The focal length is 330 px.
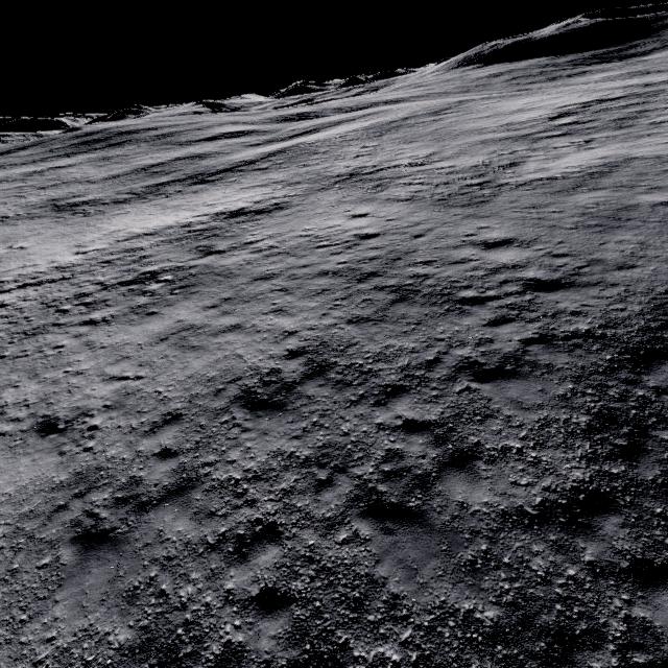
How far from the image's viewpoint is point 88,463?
8062 millimetres

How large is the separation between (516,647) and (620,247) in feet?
37.6

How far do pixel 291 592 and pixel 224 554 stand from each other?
1432mm

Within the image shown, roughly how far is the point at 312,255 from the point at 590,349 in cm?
1092

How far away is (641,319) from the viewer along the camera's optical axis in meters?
8.39

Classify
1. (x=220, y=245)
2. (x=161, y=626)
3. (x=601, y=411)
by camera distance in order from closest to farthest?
(x=161, y=626), (x=601, y=411), (x=220, y=245)

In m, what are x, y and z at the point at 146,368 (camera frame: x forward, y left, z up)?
(10.65, 5.97, -1.11)

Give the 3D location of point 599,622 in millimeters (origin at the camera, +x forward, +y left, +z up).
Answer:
(4695, -3734, -4057)

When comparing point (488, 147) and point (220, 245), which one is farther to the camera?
point (488, 147)

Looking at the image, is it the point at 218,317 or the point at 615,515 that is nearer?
the point at 615,515

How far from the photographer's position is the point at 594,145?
18.7m

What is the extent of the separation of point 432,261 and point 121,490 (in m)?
11.7

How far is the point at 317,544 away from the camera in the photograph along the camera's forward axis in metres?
5.99

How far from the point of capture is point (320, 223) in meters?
18.4

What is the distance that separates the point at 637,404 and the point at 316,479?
6776 mm

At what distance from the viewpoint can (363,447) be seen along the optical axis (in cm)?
727

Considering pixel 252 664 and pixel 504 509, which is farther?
pixel 504 509

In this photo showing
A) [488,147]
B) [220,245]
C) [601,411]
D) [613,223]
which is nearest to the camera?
[601,411]

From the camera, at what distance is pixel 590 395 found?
23.7ft

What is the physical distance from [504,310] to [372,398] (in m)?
4.86

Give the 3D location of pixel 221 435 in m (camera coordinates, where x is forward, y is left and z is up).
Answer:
(8.12, 2.73, -2.48)

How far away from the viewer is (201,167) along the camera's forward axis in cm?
4188

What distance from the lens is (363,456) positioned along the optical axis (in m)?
7.10
